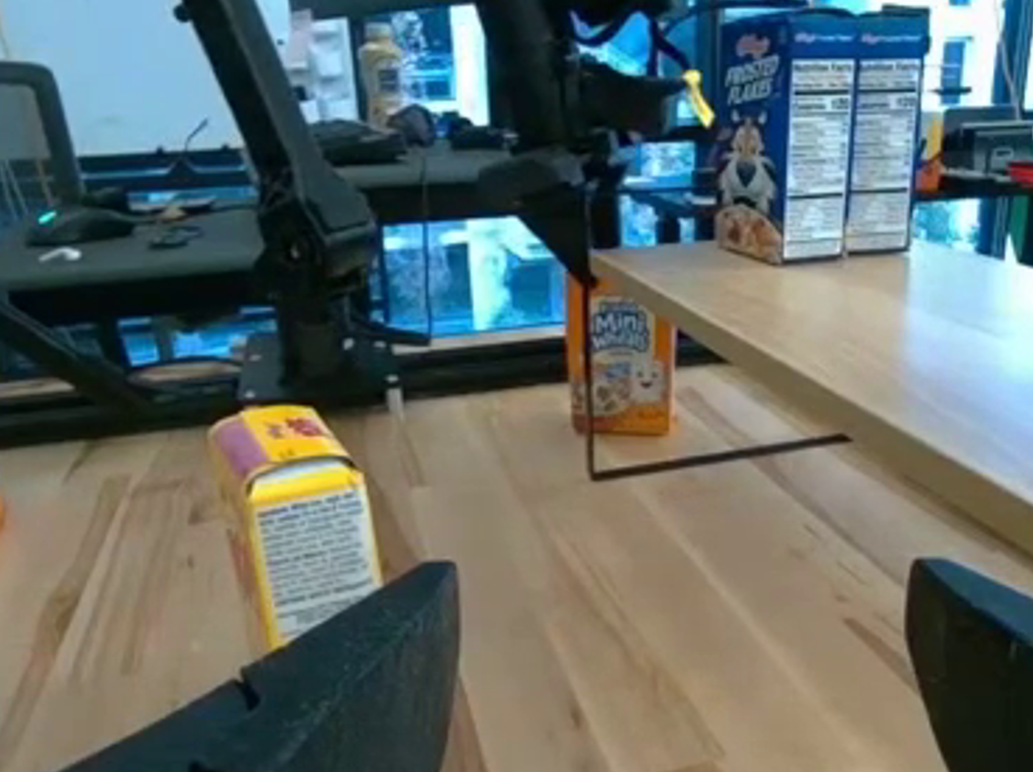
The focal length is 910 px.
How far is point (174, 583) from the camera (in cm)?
48.0
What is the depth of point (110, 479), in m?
0.609
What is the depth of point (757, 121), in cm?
47.0
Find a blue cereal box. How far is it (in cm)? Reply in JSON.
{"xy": [788, 48], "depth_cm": 44.2}
